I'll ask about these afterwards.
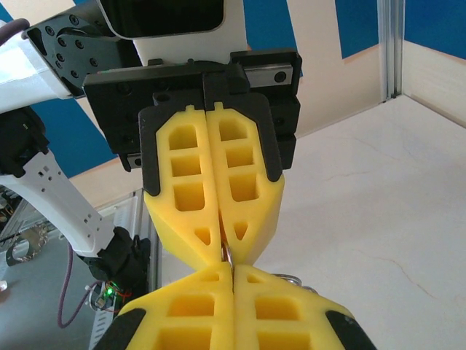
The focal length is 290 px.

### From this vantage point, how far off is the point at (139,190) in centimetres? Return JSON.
{"result_cm": 84.5}

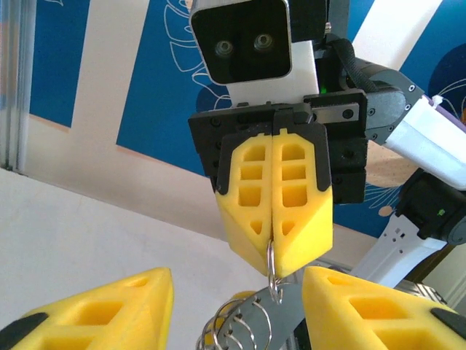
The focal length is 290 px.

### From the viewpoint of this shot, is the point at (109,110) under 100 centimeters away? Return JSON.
{"result": true}

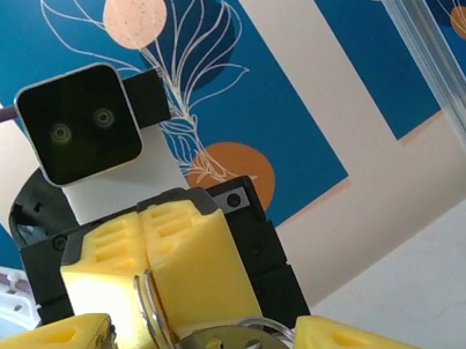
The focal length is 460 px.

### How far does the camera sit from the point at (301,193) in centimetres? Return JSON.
{"result_cm": 81.5}

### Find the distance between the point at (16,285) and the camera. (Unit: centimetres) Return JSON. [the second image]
{"result_cm": 46.1}

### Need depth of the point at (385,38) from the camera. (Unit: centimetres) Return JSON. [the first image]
{"result_cm": 70.5}

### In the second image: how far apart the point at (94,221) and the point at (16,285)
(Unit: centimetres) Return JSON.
{"result_cm": 19.7}

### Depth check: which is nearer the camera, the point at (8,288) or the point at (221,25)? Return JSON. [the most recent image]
{"result": "point at (8,288)"}

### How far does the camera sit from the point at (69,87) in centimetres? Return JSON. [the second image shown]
{"result_cm": 64.6}

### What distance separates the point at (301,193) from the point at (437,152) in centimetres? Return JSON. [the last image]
{"result_cm": 26.7}

